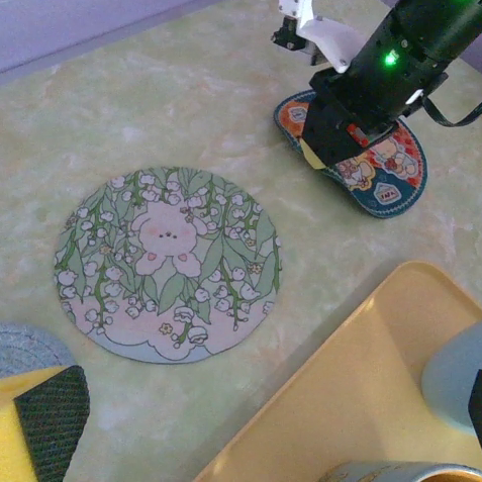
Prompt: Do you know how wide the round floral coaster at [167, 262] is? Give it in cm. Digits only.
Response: 17.8

